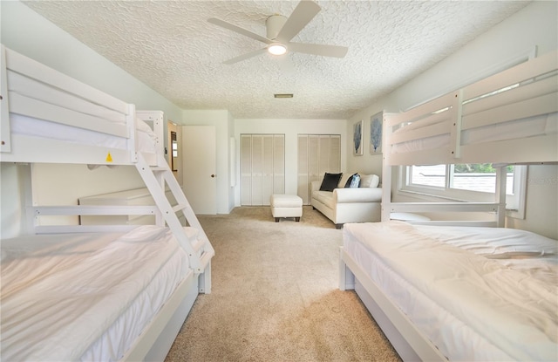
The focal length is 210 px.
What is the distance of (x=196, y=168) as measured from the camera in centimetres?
465

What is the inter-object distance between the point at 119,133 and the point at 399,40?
8.20 ft

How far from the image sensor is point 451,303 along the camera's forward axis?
0.72 metres

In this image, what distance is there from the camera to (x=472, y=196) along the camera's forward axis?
225 centimetres

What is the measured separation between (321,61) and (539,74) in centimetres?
205

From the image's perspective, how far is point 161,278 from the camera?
1043 mm

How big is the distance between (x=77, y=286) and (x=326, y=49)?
221 centimetres

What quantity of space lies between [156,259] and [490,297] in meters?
1.38

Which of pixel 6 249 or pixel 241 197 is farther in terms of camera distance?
pixel 241 197

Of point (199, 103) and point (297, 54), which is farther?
point (199, 103)

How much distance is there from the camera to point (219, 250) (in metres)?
2.66

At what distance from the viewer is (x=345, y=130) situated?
5645 millimetres

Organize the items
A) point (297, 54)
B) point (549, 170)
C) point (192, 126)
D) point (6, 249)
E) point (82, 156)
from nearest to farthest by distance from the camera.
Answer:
point (82, 156)
point (6, 249)
point (549, 170)
point (297, 54)
point (192, 126)

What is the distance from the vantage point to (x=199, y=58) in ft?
7.99

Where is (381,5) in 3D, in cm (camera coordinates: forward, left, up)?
(163, -79, 134)

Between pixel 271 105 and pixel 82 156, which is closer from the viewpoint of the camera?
pixel 82 156

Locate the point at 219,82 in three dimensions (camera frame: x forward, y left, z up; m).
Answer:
(3.15, 0.88, 1.46)

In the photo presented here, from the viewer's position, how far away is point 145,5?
165 cm

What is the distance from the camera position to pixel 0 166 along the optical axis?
147 cm

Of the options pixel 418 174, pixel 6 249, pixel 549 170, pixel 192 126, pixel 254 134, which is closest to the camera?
pixel 6 249

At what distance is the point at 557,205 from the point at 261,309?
2.25 meters

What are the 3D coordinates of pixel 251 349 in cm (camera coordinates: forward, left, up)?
(122, 16, -96)

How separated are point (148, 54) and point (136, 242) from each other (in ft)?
7.04
